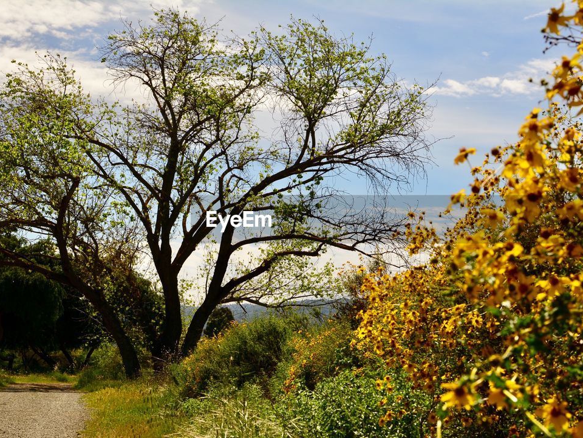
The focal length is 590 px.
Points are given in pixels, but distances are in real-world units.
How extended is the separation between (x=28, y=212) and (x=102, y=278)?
282cm

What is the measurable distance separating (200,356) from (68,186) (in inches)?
273

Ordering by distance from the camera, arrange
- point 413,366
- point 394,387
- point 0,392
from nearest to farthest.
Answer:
1. point 413,366
2. point 394,387
3. point 0,392

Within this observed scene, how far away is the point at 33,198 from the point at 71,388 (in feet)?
20.8

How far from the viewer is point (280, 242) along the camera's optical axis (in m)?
17.6

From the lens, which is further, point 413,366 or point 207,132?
point 207,132

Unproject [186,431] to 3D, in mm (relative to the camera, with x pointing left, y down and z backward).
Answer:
(1318, 2651, -7409)

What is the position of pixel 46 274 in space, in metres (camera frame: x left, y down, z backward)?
(6.96, 1.56, -16.93)

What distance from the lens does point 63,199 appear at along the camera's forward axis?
51.0 feet

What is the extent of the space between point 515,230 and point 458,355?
2667 mm

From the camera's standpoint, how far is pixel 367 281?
5385 mm

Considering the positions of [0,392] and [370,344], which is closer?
[370,344]

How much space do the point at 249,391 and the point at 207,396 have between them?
2.18 feet

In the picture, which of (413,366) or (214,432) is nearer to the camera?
(413,366)

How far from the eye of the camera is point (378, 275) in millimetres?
5710

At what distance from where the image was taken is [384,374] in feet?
19.2

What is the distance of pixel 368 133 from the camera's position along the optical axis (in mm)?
15186

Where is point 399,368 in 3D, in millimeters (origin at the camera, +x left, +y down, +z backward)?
(-1101, 1528, -5980)

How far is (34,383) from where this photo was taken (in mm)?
20306

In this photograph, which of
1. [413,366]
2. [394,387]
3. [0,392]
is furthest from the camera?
[0,392]

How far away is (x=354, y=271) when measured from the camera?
1481 cm

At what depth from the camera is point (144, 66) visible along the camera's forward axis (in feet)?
54.0

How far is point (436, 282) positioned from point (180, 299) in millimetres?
15021
